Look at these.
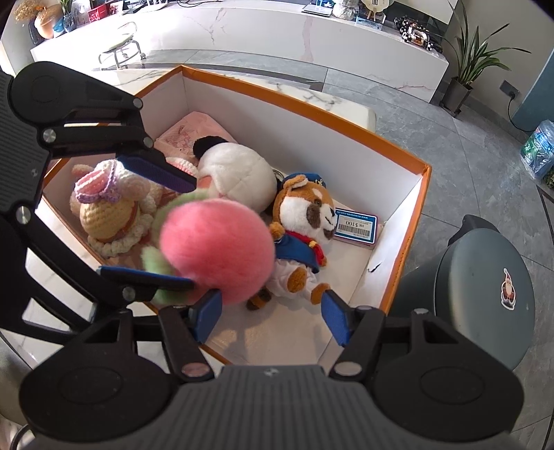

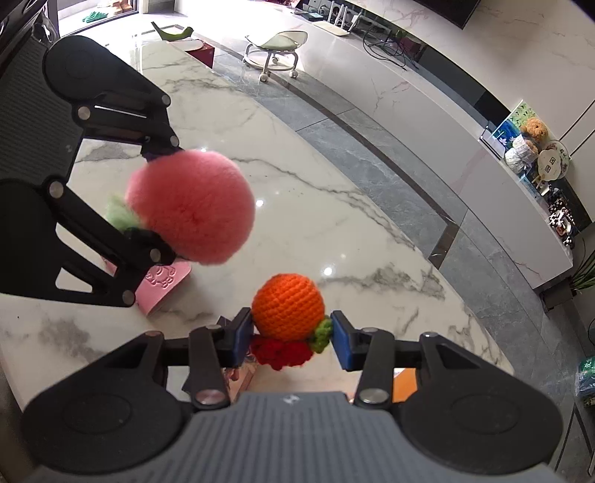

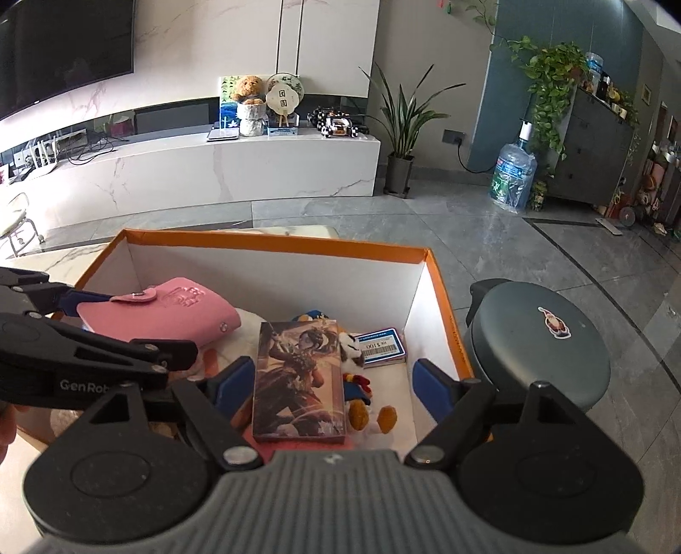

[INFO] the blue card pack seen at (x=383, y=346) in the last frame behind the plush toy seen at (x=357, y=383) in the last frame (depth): 7.8cm
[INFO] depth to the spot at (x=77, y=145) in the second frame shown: 8.7cm
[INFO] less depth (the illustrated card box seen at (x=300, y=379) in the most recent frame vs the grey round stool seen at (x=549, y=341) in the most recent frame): the illustrated card box
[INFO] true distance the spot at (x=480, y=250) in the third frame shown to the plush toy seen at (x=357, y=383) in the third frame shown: 129.8cm
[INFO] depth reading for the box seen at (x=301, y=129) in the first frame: 24.0cm
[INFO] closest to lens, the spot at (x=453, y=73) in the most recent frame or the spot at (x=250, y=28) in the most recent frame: the spot at (x=250, y=28) in the most recent frame
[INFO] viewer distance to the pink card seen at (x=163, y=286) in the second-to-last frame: 26.7cm
